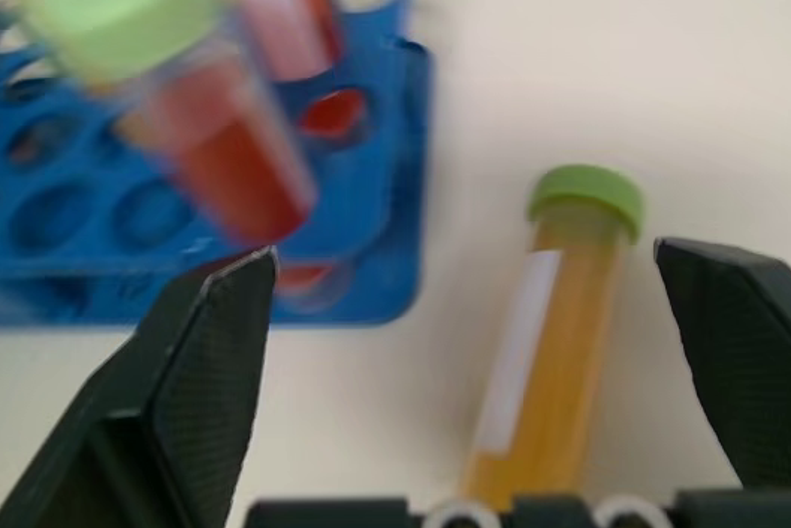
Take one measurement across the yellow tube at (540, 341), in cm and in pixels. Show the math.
Physical size ≈ 2.5 cm
Endpoints: (504, 332), (600, 356)
Size in pixels = √((600 - 504)² + (356 - 332)²) = 99 px
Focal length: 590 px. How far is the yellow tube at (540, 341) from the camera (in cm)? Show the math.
Distance from the camera = focal length · physical size / size in pixels = 590 · 2.5 / 99 = 14.9 cm
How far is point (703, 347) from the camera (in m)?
0.089
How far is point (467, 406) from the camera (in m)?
0.172
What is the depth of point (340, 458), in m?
0.170
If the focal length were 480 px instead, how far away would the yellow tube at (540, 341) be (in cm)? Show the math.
Distance from the camera = focal length · physical size / size in pixels = 480 · 2.5 / 99 = 12.1 cm
